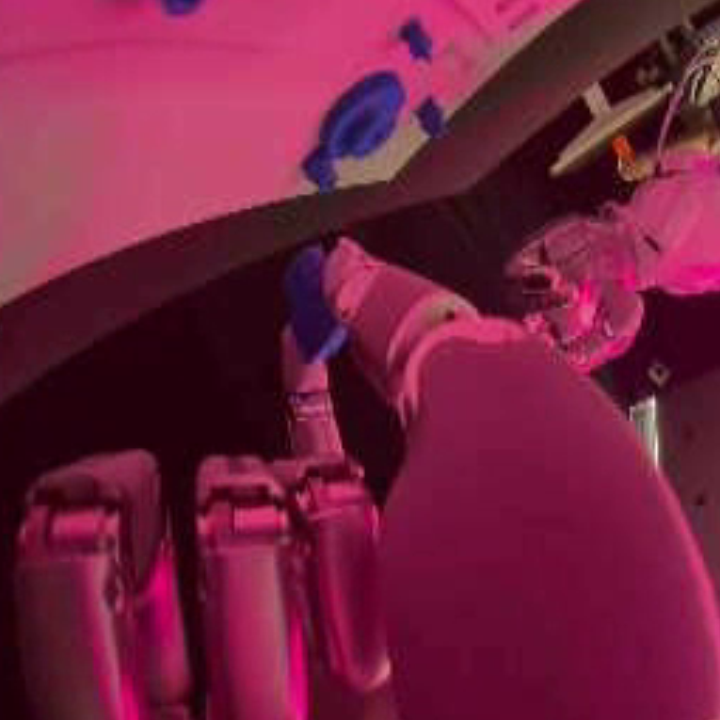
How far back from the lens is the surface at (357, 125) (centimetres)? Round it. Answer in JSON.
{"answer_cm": 23}
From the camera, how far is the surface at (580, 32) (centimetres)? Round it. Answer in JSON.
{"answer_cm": 29}
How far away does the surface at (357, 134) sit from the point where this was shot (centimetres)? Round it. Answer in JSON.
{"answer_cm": 23}
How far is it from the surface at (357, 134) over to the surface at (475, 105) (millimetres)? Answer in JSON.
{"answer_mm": 192}
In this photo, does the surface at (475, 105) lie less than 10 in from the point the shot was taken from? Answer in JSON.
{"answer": false}
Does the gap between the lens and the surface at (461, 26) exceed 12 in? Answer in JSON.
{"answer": false}
